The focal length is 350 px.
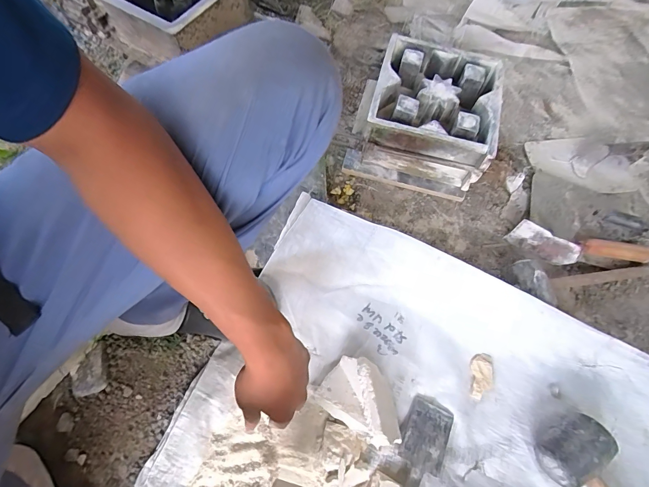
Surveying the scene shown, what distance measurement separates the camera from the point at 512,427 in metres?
0.560

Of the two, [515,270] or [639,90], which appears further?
[639,90]

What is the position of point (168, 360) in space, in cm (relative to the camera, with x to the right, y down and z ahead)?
(-25.2, 18.9, 56.3)

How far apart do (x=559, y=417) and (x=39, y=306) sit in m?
0.705

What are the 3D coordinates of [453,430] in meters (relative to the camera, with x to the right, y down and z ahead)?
(0.206, 0.299, 0.558)

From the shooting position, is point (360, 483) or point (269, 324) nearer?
point (269, 324)

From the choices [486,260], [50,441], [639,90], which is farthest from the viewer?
[639,90]

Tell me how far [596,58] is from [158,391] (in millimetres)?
1272

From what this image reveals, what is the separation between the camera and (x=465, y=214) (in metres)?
0.705

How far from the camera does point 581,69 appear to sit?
897mm

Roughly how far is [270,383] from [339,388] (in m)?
0.232

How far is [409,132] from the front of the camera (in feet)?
1.999

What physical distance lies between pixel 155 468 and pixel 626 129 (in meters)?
1.174

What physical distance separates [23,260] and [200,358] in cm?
31.8

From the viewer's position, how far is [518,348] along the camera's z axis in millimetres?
597

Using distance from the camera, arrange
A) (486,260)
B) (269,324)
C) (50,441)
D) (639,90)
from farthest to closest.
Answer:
1. (639,90)
2. (486,260)
3. (50,441)
4. (269,324)

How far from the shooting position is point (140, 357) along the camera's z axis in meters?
0.559

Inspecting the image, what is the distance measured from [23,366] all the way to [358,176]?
22.85 inches

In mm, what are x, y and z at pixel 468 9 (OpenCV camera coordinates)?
(358, -583, 868)

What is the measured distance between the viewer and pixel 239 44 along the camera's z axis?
312mm

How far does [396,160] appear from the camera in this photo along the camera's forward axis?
2.255ft

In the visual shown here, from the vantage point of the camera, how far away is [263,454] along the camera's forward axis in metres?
0.529
